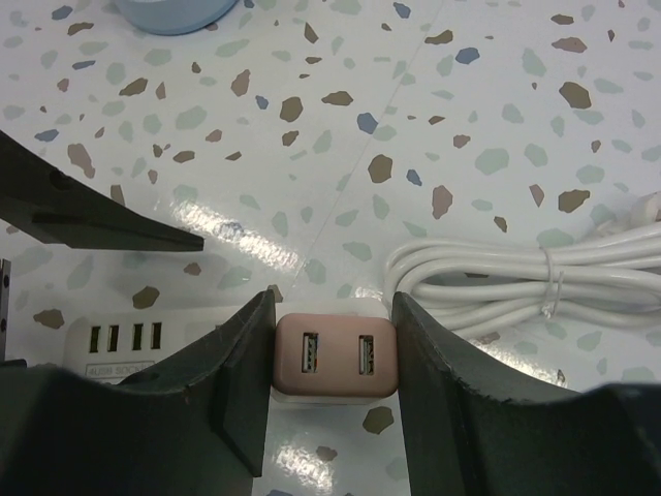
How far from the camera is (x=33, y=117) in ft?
0.896

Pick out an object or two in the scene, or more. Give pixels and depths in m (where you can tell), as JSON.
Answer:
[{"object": "dusty-pink plug", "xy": [334, 357], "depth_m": 0.124}, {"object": "coiled white cord", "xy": [516, 279]}]

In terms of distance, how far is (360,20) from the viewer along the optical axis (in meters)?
0.276

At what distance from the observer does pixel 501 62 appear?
25.9cm

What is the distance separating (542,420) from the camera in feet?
0.148

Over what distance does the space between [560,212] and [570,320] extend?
0.061 m

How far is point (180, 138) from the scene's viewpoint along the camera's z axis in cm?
26.0

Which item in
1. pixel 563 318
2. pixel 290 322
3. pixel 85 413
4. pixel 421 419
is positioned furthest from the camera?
pixel 563 318

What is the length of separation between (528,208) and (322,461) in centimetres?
17.6

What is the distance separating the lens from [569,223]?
0.743ft

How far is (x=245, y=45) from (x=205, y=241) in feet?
0.464

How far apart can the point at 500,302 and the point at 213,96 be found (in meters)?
0.219

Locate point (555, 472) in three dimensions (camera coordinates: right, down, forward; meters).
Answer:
(0.023, 0.024, 0.043)

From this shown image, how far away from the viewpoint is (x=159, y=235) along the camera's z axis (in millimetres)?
193

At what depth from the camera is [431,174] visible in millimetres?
241

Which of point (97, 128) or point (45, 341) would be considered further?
point (97, 128)

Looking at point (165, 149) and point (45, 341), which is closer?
point (45, 341)

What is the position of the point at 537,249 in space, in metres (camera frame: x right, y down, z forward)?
(0.100, -0.002, 0.202)
